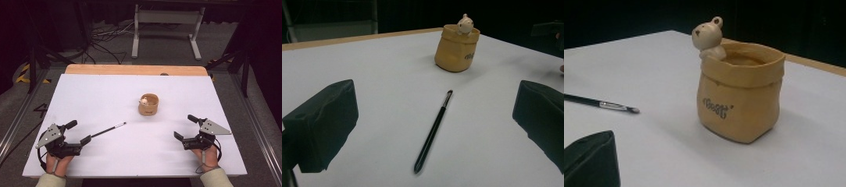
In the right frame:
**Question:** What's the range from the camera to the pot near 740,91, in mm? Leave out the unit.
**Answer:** 218

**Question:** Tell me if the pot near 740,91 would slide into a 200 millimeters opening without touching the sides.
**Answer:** yes

